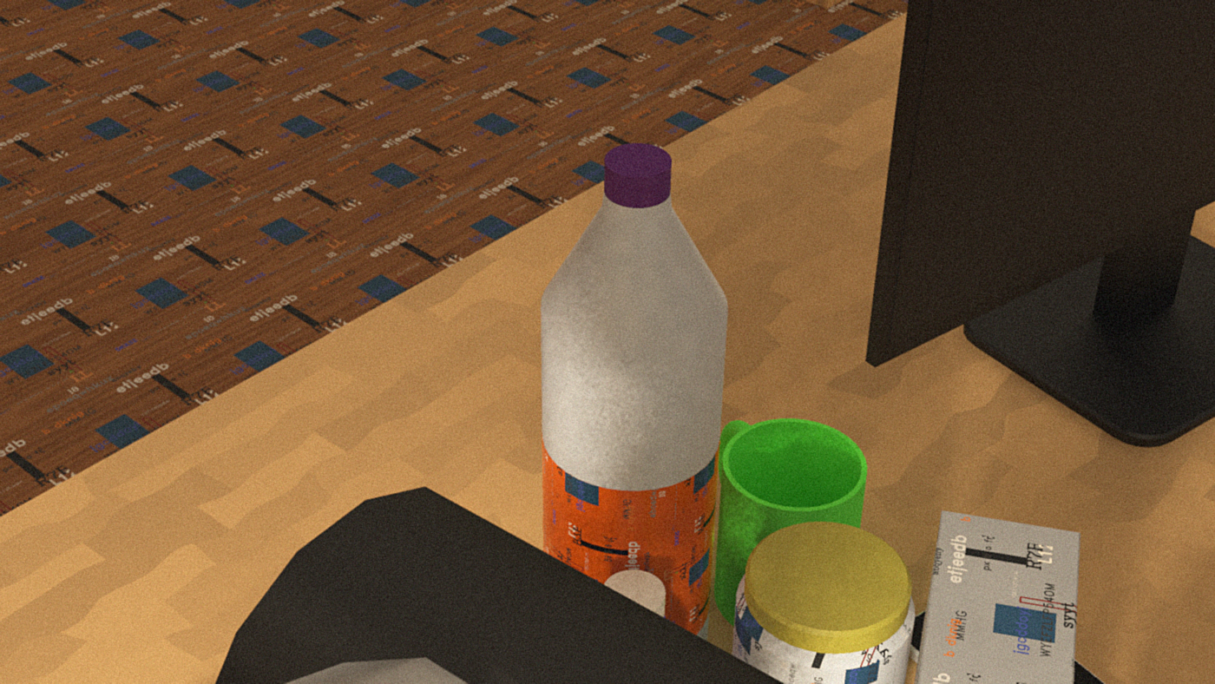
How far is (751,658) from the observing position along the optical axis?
88.7cm

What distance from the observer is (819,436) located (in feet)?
3.33

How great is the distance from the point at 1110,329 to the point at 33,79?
2.19 meters

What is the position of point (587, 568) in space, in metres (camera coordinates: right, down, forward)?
(-0.010, 0.113, 0.914)

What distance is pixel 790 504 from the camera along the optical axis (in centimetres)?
104.9

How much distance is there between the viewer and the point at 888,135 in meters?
1.46

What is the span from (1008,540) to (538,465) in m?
0.39

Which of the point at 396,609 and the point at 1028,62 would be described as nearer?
the point at 396,609

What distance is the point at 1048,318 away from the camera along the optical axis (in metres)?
1.25

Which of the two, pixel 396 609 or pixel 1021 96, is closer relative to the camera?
pixel 396 609

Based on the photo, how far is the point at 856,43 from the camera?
1591 millimetres

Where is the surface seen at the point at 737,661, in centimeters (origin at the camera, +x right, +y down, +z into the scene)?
(3.0, 7.4, 42.7)

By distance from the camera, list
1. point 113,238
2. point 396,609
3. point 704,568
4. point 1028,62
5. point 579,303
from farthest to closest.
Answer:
point 113,238, point 1028,62, point 704,568, point 579,303, point 396,609

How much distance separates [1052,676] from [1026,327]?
0.53 metres

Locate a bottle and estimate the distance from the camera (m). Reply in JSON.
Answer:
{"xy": [634, 392], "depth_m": 0.842}

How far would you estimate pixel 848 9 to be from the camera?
3219 millimetres

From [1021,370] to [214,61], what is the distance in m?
2.10

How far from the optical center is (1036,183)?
1.06 m
